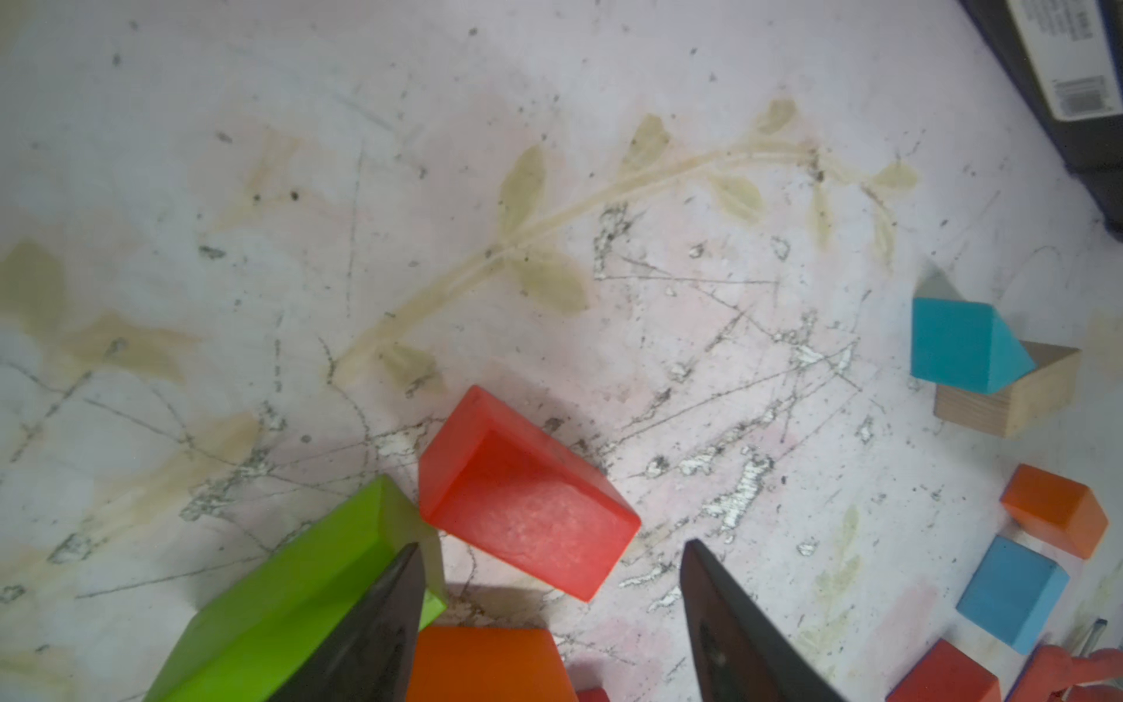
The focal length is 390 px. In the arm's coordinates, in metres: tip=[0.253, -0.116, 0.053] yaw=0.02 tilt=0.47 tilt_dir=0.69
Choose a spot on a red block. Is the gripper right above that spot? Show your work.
Red block: pixel (523, 511)
Going straight down, the gripper lands at: (535, 529)
Error right in the picture ~ -0.004 m
Error up in the picture ~ 0.006 m
Picture right, in the arm's axes = (cos(yaw), sin(yaw)) = (cos(0.02), sin(0.02)) = (1.000, 0.020)
Picture up, in the arm's axes = (-sin(yaw), cos(yaw)) = (-0.020, 1.000)
Move = error right * picture right + error up * picture up = -0.004 * (1.000, 0.020) + 0.006 * (-0.020, 1.000) = (-0.004, 0.006) m
Target = tip + move = (0.253, -0.116) + (-0.004, 0.006) = (0.249, -0.110) m
Length of the move = sqrt((-0.004)**2 + 0.006**2) = 0.007 m
Lined up (within 0.02 m)? 0.007 < 0.02, so yes
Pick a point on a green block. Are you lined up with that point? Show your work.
Green block: pixel (293, 603)
Going straight down, the gripper lands at: (535, 529)
Error right in the picture ~ -0.058 m
Error up in the picture ~ -0.003 m
Picture right, in the arm's axes = (cos(yaw), sin(yaw)) = (cos(0.02), sin(0.02)) = (1.000, 0.020)
Picture up, in the arm's axes = (-sin(yaw), cos(yaw)) = (-0.020, 1.000)
Move = error right * picture right + error up * picture up = -0.058 * (1.000, 0.020) + (-0.003) * (-0.020, 1.000) = (-0.058, -0.004) m
Target = tip + move = (0.253, -0.116) + (-0.058, -0.004) = (0.195, -0.120) m
Length of the move = sqrt((-0.058)**2 + (-0.004)**2) = 0.058 m
Lined up (within 0.02 m)? 0.058 >= 0.02, so no
